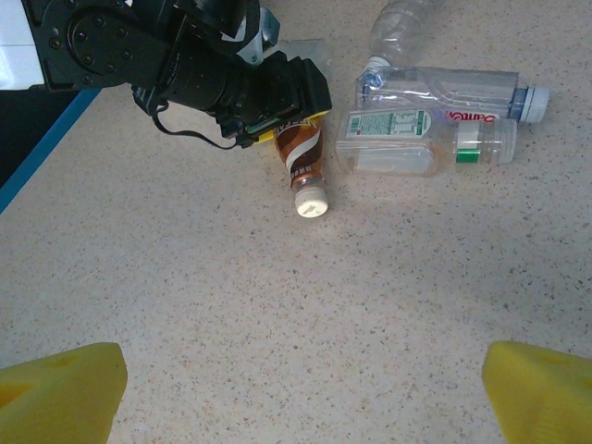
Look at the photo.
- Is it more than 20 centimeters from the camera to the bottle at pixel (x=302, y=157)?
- yes
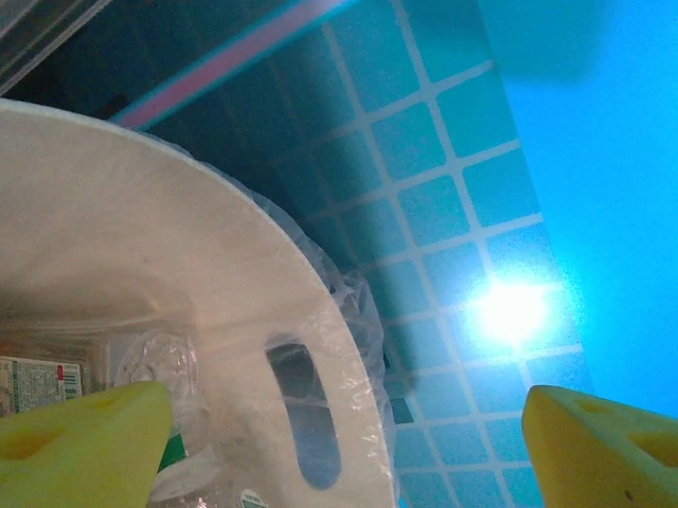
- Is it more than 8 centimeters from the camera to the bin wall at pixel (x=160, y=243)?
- yes
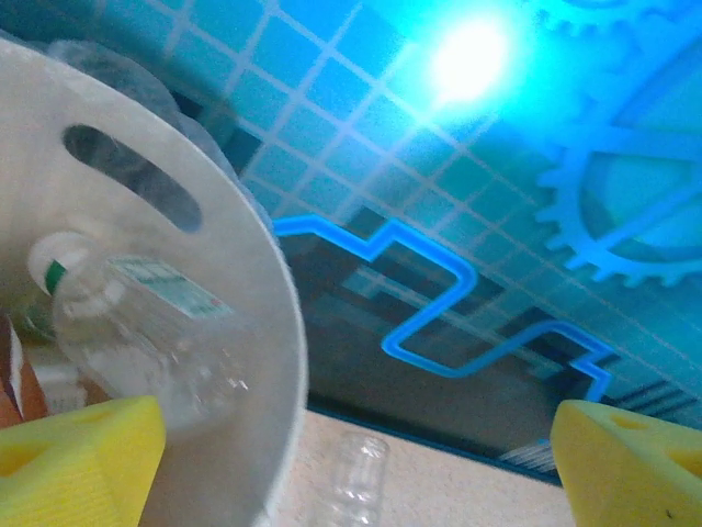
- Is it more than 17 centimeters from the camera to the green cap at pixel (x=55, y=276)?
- yes
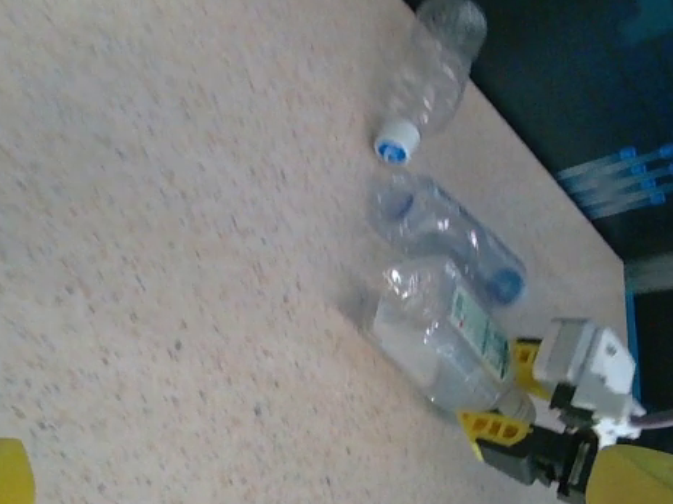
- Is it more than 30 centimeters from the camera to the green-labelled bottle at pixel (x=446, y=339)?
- yes
